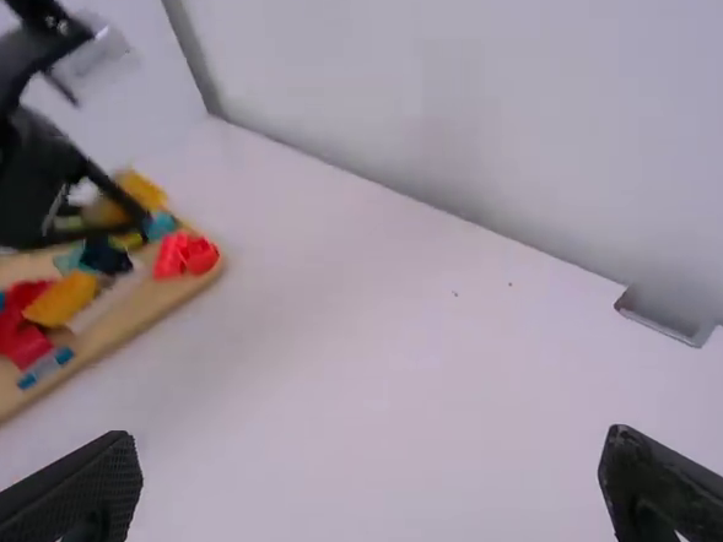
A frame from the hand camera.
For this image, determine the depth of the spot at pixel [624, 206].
Its depth is about 38.4 cm.
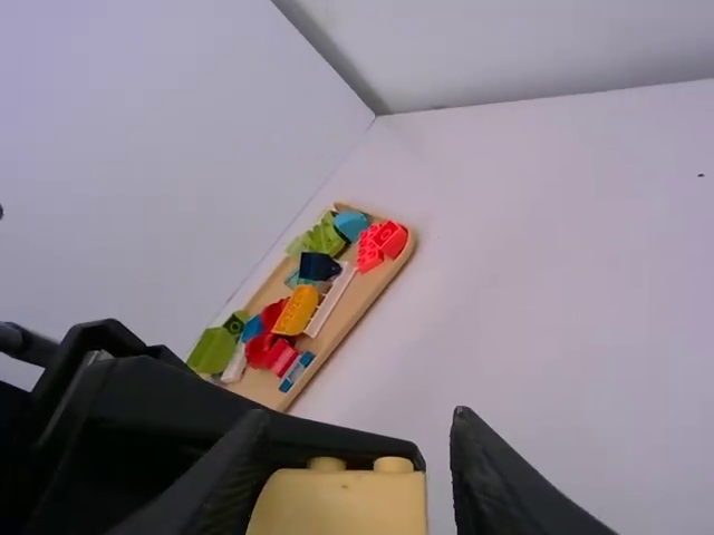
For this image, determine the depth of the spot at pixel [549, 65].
Its depth is about 45.3 cm.
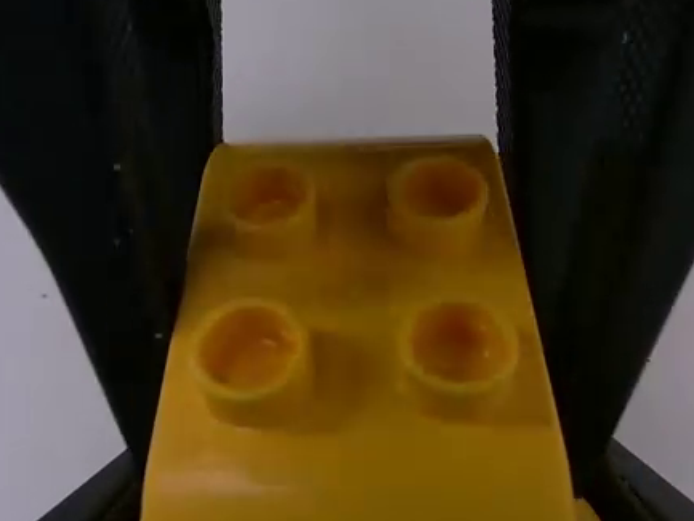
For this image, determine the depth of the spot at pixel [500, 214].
Its depth is about 7.0 cm.
